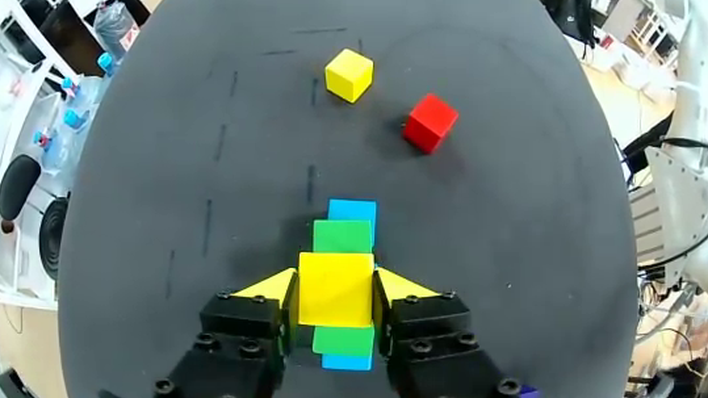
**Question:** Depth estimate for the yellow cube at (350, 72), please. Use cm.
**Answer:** 22.2

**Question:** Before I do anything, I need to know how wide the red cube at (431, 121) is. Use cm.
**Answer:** 3.2

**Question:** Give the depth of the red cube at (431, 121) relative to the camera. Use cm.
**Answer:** 20.1

